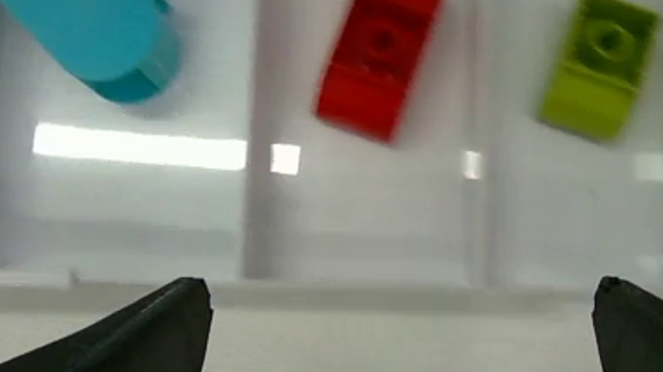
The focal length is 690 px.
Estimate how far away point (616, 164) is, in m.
0.266
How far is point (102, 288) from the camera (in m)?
0.253
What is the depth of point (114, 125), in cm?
26.0
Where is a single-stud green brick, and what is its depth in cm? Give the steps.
Pixel: (604, 58)
Opposite edges: (576, 132), (624, 2)
Apparent size = sqrt((624 - 576)^2 + (132 - 2)^2) = 139 px
Actual size ≈ 5.0 cm
Depth = focal length * actual size / apparent size = 690 * 5.0 / 139 = 24.8 cm
